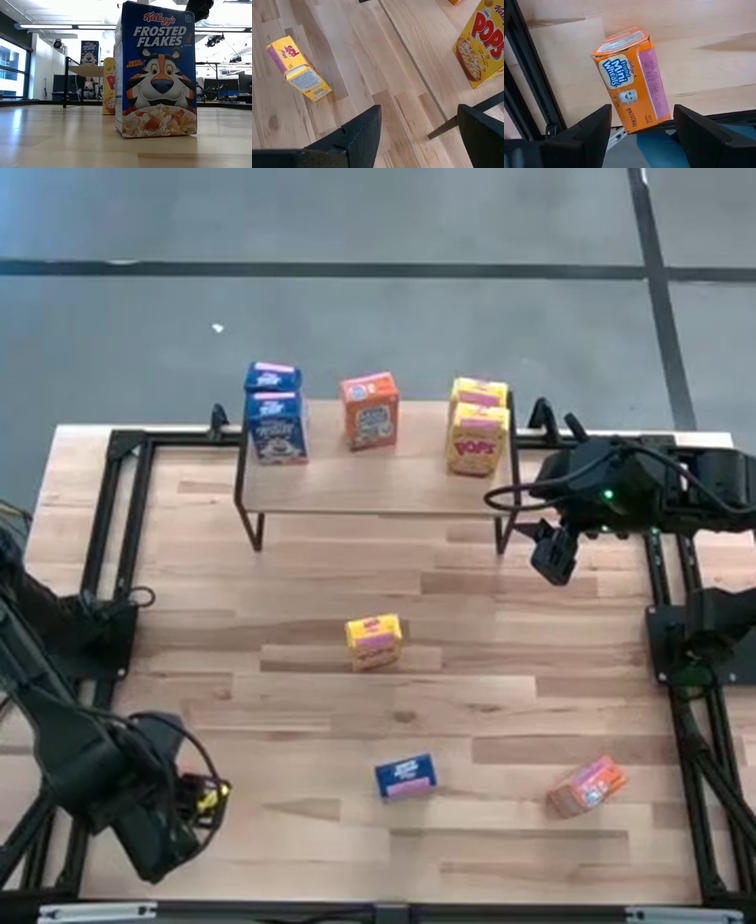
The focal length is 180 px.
forward TCP travel left to the yellow box at pixel column 300, row 72 ... 16.3 cm
